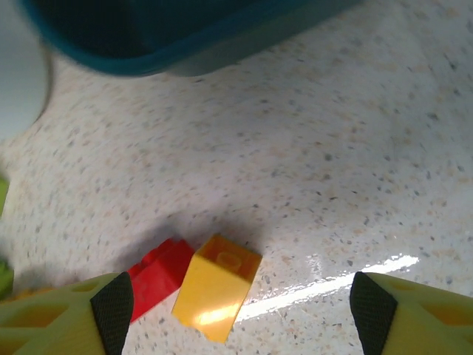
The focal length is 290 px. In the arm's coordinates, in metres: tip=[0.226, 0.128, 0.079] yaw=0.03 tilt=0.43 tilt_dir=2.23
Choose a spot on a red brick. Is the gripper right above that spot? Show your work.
Red brick: pixel (159, 275)
Going straight down, the gripper lands at: (274, 228)
Offset right in the picture ≈ -0.055 m
Offset up in the picture ≈ -0.019 m
Picture right, in the arm's axes = (cos(yaw), sin(yaw)) = (cos(0.03), sin(0.03)) = (1.000, 0.030)
Picture up, in the arm's axes = (-sin(yaw), cos(yaw)) = (-0.030, 1.000)
Move = offset right · picture right + offset up · picture up = -0.055 · (1.000, 0.030) + (-0.019) · (-0.030, 1.000) = (-0.054, -0.021) m
Goal = tip + move = (0.226, 0.128) + (-0.054, -0.021) = (0.172, 0.107) m
Distance to move = √((-0.054)² + (-0.021)²) = 0.058 m
Lined up (within 0.02 m)? 0.058 ≥ 0.02, so no
